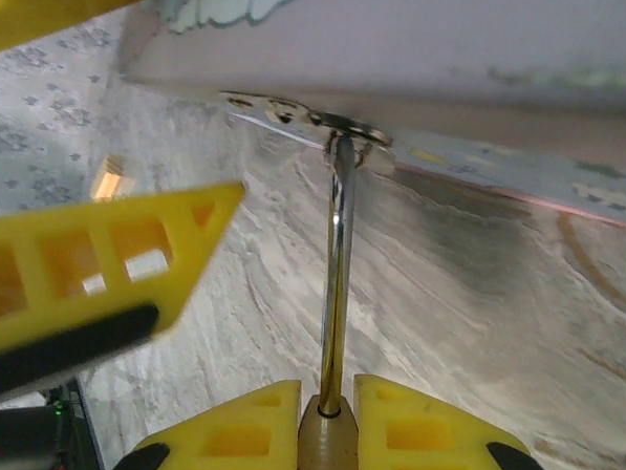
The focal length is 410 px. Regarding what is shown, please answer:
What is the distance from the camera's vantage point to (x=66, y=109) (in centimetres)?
58.8

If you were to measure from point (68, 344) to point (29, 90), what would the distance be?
2.101ft

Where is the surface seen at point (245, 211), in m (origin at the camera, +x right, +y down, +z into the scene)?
(-0.033, -0.012, 0.202)

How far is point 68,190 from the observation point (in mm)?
612

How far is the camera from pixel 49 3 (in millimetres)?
104

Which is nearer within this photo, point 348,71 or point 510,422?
point 348,71

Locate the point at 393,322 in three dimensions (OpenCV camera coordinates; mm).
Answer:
(24, 26, 121)

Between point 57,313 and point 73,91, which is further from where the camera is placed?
point 73,91

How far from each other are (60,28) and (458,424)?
0.135 m

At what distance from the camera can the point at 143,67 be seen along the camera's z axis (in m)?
0.103

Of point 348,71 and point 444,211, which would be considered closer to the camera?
point 348,71

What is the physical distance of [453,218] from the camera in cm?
11.1

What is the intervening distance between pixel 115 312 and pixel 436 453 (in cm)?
5.5

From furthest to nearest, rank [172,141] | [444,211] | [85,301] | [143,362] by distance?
[172,141] → [143,362] → [444,211] → [85,301]

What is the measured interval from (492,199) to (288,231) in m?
0.088

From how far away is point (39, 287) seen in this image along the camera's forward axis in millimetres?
62

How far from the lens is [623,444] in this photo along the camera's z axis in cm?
7.4

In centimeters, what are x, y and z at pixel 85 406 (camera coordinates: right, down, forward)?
(-20.7, 15.7, 37.3)

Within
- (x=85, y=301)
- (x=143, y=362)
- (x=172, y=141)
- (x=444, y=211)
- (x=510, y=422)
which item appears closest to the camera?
(x=85, y=301)

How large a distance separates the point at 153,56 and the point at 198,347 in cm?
15.9

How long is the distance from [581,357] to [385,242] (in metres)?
0.062

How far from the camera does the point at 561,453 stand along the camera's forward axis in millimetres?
82

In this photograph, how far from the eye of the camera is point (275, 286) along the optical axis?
17.2 cm
